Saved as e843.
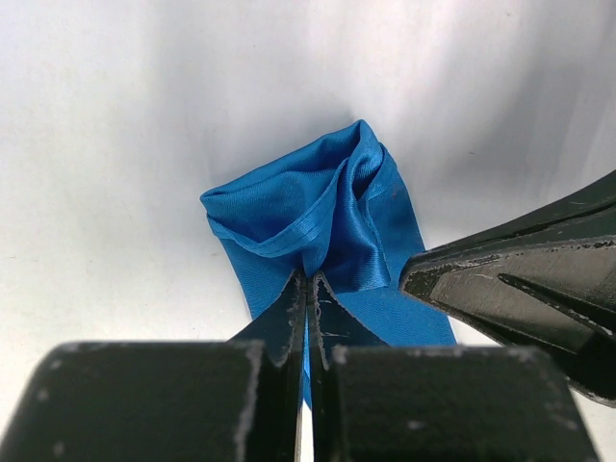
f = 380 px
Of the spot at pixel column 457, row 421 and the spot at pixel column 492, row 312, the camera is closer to the spot at pixel column 457, row 421.
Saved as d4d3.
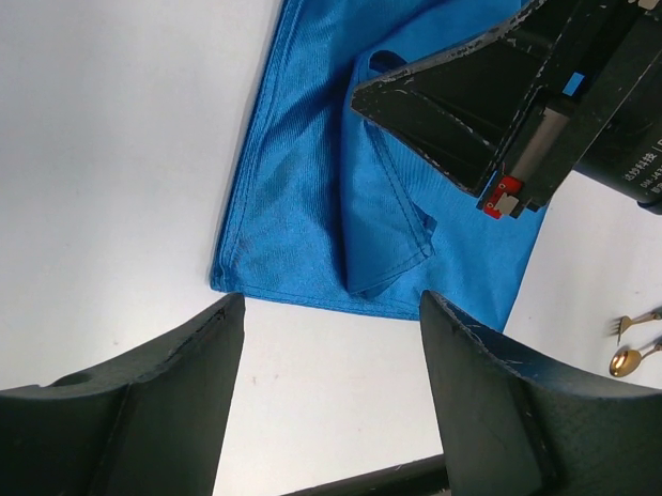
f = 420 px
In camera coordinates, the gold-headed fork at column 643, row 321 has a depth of 51.2 cm.
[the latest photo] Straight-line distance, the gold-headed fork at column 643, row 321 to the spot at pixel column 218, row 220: 54.4 cm.
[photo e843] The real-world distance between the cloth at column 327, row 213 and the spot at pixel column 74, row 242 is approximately 10.3 cm.
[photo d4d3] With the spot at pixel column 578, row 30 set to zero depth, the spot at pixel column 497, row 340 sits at -3.7 cm.
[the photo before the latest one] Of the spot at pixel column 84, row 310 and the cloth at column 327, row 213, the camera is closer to the cloth at column 327, row 213.
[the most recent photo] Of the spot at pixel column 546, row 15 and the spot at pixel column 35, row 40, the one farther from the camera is the spot at pixel column 35, row 40.
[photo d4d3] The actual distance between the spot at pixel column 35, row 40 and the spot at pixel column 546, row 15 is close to 19.3 cm.
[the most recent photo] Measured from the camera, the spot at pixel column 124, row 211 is 19.9 cm away.
